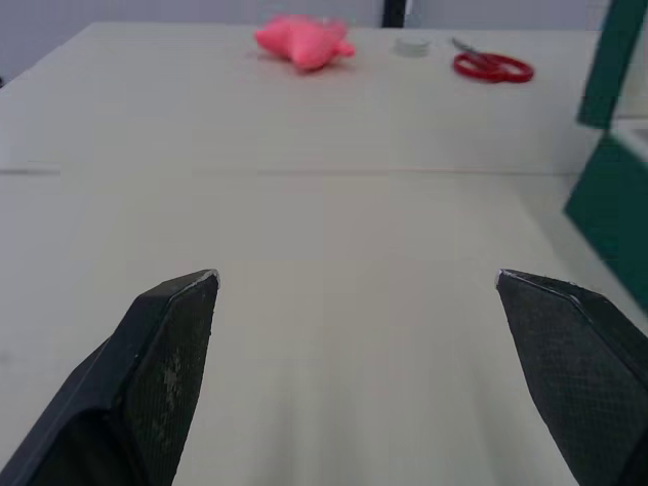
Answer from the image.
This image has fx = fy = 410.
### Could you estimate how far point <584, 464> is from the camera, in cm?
6.8

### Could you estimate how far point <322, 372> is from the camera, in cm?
17.5

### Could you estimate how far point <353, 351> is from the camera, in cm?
18.3

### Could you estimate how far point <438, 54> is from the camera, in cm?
52.4

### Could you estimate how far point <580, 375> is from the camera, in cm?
6.8

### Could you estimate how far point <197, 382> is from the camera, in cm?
8.5

